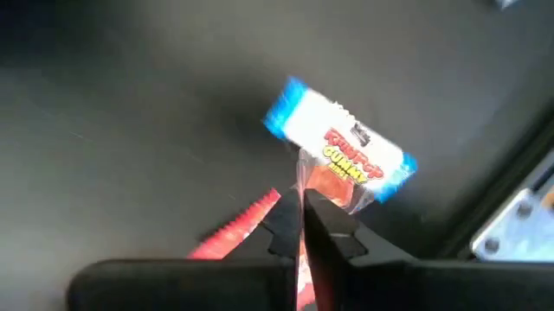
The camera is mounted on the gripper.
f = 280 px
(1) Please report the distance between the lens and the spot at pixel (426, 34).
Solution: 173 millimeters
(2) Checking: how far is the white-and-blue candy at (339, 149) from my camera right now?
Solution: 176 millimeters
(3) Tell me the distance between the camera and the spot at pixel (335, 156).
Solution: 177 millimeters
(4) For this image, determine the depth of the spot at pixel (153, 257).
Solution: 197 millimeters
